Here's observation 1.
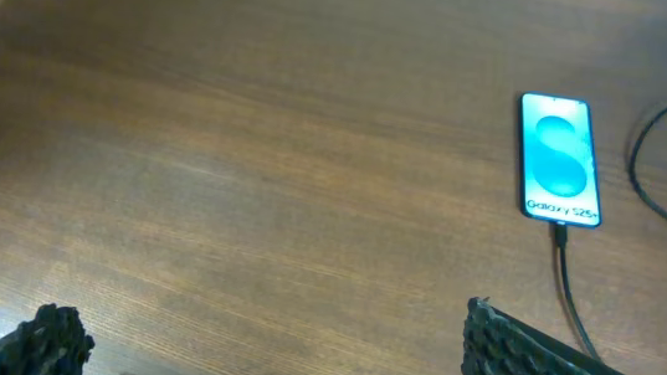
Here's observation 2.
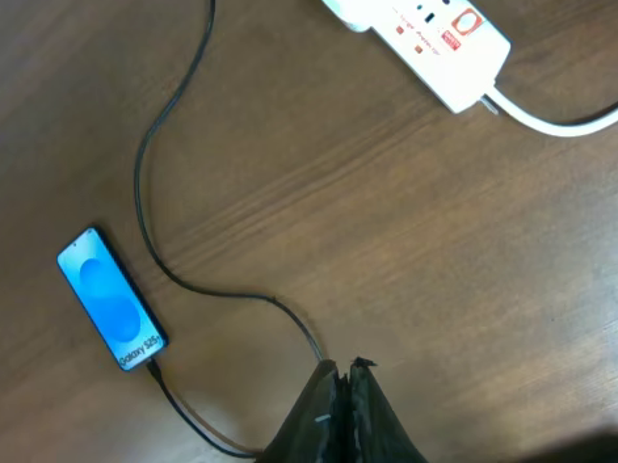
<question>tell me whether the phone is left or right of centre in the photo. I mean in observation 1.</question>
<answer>right</answer>
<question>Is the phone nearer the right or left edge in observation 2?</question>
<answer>left</answer>
